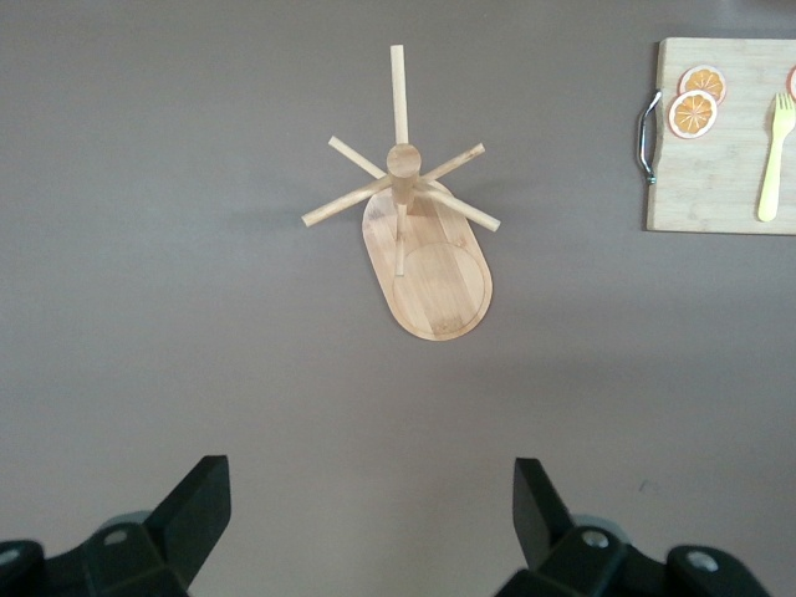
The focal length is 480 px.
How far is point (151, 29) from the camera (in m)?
0.606
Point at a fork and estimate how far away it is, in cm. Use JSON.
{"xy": [766, 204], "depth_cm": 61.0}
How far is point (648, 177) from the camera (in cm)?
62.1
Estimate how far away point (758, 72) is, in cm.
59.9
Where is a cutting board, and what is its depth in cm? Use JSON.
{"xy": [705, 192], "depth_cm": 61.3}
